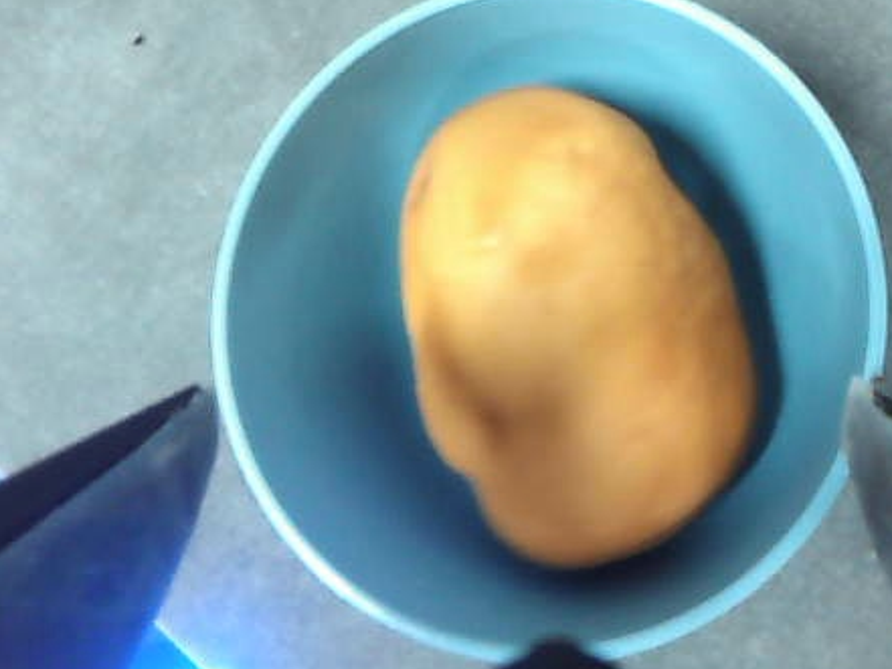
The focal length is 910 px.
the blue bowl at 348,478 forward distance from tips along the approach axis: 3 cm
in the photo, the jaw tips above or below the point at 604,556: above
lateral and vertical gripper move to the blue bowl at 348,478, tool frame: left: 4 cm, then down: 4 cm
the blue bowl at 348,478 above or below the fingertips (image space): below
